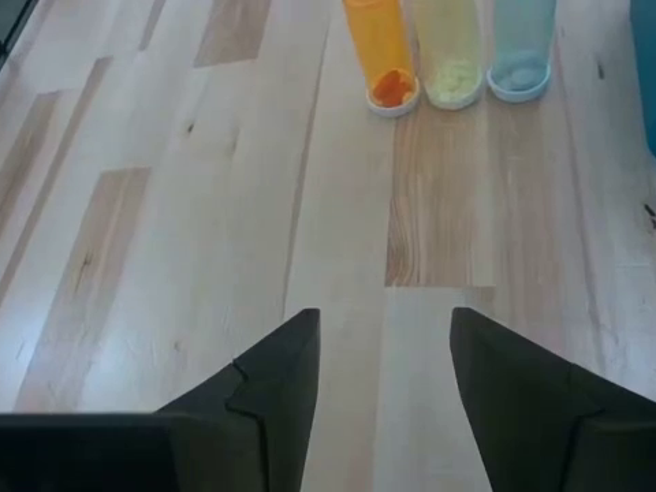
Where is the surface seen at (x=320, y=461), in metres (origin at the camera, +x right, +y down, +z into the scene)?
(-0.003, 0.080, 0.164)

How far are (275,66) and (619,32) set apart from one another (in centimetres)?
17.9

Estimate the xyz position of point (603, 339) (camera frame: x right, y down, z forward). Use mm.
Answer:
(97, 33, 152)

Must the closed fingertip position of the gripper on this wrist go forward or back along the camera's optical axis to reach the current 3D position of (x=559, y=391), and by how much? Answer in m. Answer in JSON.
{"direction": "back", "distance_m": 0.045}

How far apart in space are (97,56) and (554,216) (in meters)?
0.322

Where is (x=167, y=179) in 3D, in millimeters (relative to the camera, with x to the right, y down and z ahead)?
(-89, -37, 251)

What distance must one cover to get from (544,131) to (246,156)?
0.147 meters

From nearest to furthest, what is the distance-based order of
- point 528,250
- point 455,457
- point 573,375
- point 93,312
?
point 573,375
point 455,457
point 528,250
point 93,312

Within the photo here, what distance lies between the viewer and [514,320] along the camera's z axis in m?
0.164

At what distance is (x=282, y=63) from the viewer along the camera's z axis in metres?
0.264

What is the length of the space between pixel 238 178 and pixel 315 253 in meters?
0.065

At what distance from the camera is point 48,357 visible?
22.3 centimetres

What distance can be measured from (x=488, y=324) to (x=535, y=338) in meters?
0.080

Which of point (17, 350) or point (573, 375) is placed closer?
point (573, 375)

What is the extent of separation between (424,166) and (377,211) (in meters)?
0.030

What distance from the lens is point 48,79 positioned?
0.333 m

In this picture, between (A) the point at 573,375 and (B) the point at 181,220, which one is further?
(B) the point at 181,220

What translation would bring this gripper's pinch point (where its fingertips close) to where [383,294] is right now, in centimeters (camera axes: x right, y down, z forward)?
(0.8, 0.1, 7.6)

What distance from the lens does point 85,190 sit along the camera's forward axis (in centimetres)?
26.8

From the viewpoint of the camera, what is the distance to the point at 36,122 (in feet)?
1.031

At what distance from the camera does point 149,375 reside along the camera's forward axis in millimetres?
202

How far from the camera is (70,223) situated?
260 millimetres

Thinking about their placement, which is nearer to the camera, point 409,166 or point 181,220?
point 409,166

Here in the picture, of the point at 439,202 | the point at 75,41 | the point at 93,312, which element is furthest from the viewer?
the point at 75,41

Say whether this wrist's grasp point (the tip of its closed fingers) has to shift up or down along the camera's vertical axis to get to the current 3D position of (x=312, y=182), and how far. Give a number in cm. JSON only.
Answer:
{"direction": "up", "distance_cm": 5.1}

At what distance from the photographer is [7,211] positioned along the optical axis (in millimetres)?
282

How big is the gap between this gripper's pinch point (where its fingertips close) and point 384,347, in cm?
7.0
